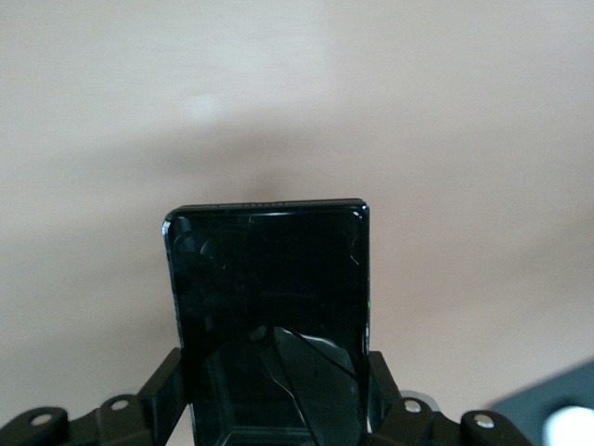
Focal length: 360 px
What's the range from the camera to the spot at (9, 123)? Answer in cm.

23.0 cm

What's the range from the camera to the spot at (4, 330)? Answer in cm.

27.0 cm

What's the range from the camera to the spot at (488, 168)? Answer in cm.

30.0 cm

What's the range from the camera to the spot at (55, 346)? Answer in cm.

28.1 cm

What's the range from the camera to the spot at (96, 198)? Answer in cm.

25.4 cm

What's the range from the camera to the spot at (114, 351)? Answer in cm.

29.2 cm

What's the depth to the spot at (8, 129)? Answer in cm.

23.1 cm

